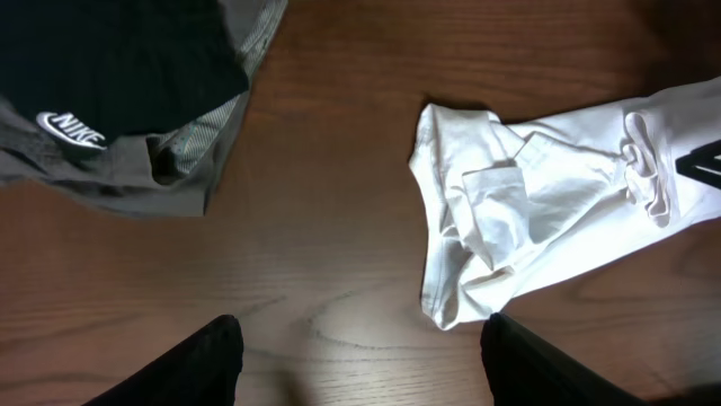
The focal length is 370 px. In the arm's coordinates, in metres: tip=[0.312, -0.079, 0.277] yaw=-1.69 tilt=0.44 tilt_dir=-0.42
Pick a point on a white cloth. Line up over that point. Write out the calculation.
White cloth: pixel (554, 192)
Where the gripper would land: (324, 224)
Error right in the image ≈ 0.242 m
Error up in the image ≈ 0.035 m
Image right, in the arm's axes = (cos(yaw), sin(yaw)) = (cos(-1.69), sin(-1.69)) = (-0.119, -0.993)
Image up, in the arm's axes = (-sin(yaw), cos(yaw)) = (0.993, -0.119)
Move = error right * image right + error up * image up = 0.242 * (-0.119, -0.993) + 0.035 * (0.993, -0.119) = (0.006, -0.244) m
New position = tip + move = (0.312, -0.079) + (0.006, -0.244) = (0.318, -0.323) m
Length of the move = sqrt(0.006^2 + (-0.244)^2) = 0.244 m
Lined up to begin with (within 0.02 m)? 0.244 >= 0.02, so no
